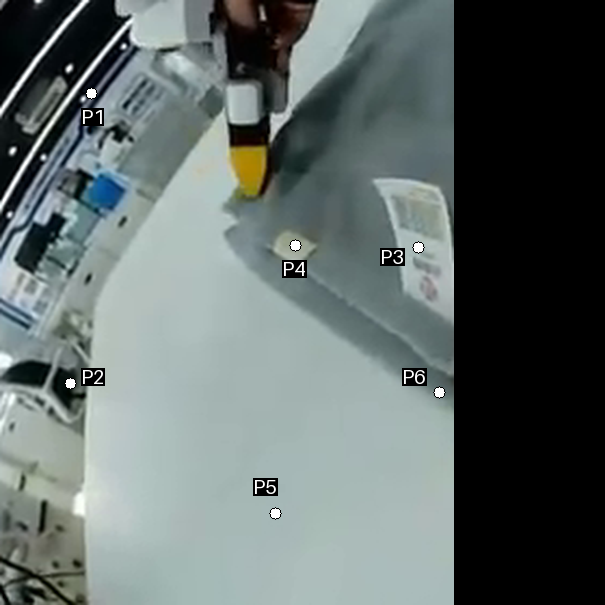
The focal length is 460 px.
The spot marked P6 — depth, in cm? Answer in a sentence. From where the picture was taken, the spot marked P6 is about 13.6 cm away.
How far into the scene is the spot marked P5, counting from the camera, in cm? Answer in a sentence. The spot marked P5 has a depth from the camera of 17.3 cm.
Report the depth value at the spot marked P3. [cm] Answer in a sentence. From where the picture was taken, the spot marked P3 is about 13.9 cm away.
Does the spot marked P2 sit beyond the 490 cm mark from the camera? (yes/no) No.
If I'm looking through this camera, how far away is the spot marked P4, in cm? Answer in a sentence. The spot marked P4 has a depth from the camera of 25.4 cm.
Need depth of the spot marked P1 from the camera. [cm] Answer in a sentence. The spot marked P1 sits 598.1 cm from the camera.
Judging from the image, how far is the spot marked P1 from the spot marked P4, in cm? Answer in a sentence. distance from the spot marked P1 to the spot marked P4 is roughly 677.3 cm
